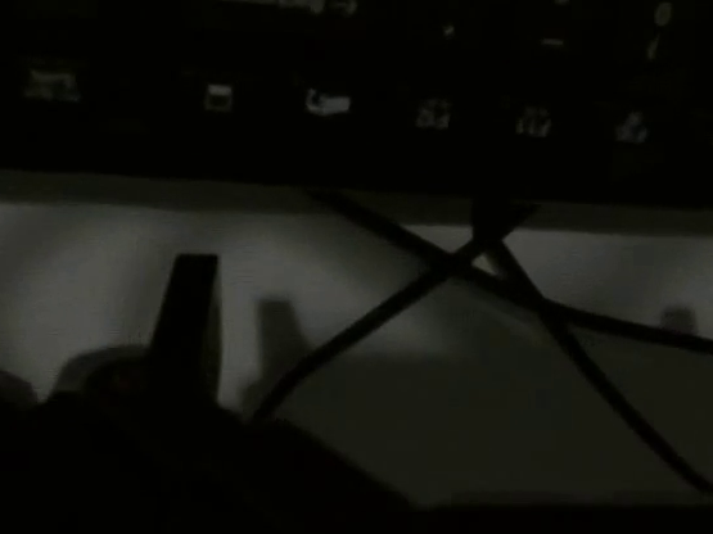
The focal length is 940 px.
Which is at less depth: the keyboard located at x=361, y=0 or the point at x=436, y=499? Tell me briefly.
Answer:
The keyboard located at x=361, y=0 sits closer.
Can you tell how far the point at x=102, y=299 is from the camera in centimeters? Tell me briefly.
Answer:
Around 20.3 centimetres.
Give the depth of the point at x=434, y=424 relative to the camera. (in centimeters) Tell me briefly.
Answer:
Depth: 23.7 centimetres.
